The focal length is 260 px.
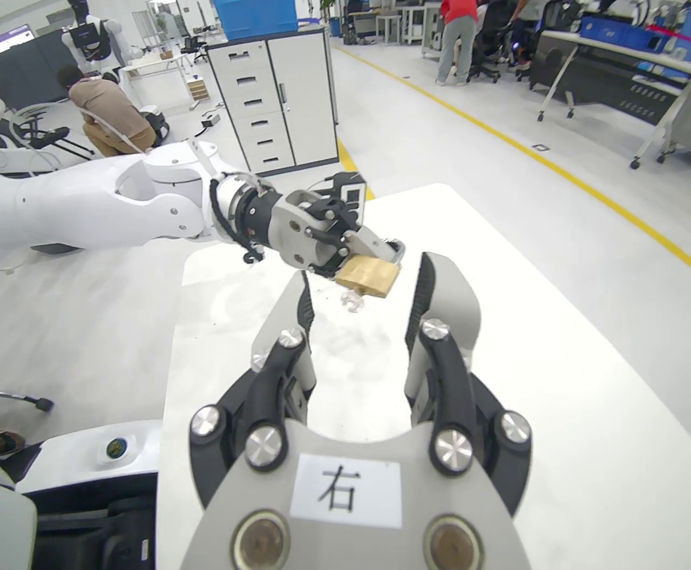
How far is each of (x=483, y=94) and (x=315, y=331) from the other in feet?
13.66

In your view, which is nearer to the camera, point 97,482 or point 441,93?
point 97,482

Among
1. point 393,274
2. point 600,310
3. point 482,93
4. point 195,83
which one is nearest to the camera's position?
point 393,274

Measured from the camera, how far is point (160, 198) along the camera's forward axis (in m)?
0.23

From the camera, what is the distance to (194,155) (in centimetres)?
24.9

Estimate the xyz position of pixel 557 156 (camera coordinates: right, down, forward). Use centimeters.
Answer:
(171.3, -96.9, 210.8)

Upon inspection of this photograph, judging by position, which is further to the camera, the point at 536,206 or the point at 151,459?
the point at 536,206

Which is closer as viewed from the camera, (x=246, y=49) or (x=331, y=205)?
(x=331, y=205)

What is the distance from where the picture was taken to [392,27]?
205.88 inches

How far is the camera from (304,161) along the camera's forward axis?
224.2 centimetres

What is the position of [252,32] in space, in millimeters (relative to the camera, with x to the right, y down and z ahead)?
(-672, -1570, 1576)

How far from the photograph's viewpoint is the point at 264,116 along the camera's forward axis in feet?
6.26

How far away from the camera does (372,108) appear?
331.3 centimetres

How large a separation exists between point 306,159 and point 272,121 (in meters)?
0.40

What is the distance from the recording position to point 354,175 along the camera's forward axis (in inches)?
12.26

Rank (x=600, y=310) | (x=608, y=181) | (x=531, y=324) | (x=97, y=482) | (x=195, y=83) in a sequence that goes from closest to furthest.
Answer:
1. (x=531, y=324)
2. (x=97, y=482)
3. (x=600, y=310)
4. (x=608, y=181)
5. (x=195, y=83)

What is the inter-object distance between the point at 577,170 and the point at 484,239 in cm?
223.8

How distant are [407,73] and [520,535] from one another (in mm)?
5465

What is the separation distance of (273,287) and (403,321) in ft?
0.75

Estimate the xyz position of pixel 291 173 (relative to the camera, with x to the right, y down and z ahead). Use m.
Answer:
(-0.555, -0.886, 2.295)

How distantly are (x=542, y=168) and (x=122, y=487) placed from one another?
2.88 m

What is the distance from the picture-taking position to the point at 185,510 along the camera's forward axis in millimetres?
256

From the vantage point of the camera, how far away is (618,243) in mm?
1422
